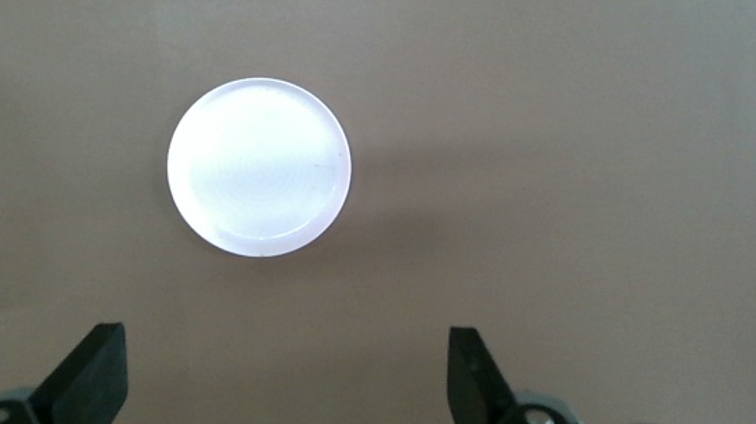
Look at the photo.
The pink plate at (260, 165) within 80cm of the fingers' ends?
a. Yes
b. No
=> a
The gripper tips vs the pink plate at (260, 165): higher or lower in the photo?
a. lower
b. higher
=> a
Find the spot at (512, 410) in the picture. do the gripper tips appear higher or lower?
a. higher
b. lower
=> a
